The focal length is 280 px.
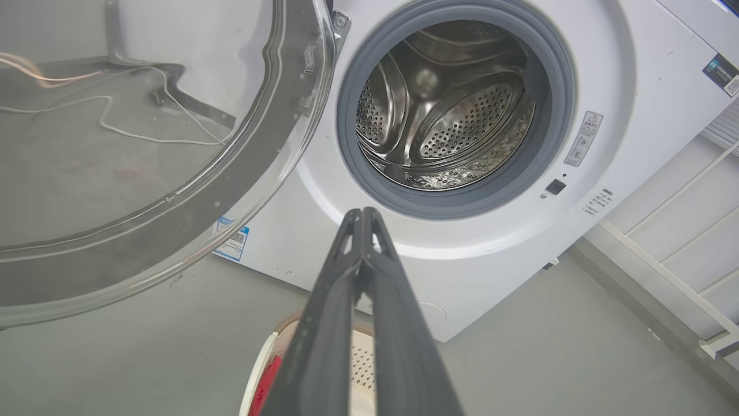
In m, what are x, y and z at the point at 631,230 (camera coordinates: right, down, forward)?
(1.517, 0.175, 1.565)

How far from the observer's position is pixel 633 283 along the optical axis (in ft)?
5.009

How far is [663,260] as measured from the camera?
146.0cm

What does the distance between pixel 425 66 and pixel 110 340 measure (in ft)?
2.820

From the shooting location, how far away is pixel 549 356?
86.7 centimetres

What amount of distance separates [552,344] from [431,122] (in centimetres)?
82.7

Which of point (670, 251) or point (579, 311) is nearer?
point (579, 311)

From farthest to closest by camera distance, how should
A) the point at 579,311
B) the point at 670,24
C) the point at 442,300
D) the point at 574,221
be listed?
the point at 579,311 > the point at 442,300 > the point at 574,221 > the point at 670,24

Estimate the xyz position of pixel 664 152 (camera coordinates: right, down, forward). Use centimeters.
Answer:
(43.3, -7.0, 39.1)

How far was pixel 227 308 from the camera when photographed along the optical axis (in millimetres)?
564

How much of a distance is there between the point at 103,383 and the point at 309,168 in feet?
1.484

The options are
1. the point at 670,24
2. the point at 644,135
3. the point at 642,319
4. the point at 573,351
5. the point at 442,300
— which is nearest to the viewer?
the point at 670,24

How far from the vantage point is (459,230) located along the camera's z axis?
527 millimetres

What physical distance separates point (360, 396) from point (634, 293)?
1756 mm

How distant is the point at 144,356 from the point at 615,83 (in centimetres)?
81.6

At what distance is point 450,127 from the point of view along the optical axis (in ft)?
2.685

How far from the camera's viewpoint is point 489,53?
683mm

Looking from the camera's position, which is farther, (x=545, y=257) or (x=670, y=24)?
(x=545, y=257)

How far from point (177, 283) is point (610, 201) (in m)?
0.794

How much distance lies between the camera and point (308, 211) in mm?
517

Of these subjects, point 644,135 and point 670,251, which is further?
point 670,251

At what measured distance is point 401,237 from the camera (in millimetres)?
545

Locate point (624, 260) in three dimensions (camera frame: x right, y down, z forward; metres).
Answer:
(1.500, 0.353, 1.591)
